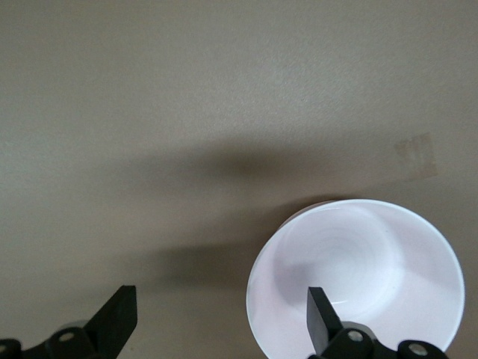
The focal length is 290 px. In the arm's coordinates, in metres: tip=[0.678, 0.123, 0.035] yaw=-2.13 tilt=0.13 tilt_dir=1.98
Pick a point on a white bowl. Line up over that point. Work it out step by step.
White bowl: pixel (387, 271)
Spot straight below the gripper: (231, 256)
Offset right in the image ≈ 0.110 m
Offset up in the image ≈ -0.009 m
Image right, in the arm's axes = (cos(yaw), sin(yaw)) = (cos(-2.13), sin(-2.13)) = (-0.531, -0.848)
Image up, in the arm's axes = (-sin(yaw), cos(yaw)) = (0.848, -0.531)
Move = offset right · image right + offset up · image up = 0.110 · (-0.531, -0.848) + (-0.009) · (0.848, -0.531) = (-0.066, -0.089) m
Goal = tip + move = (0.678, 0.123) + (-0.066, -0.089) = (0.612, 0.034) m
Length of the move = √((-0.066)² + (-0.089)²) = 0.111 m
Lined up before moving (within 0.02 m)? 0.111 ≥ 0.02, so no
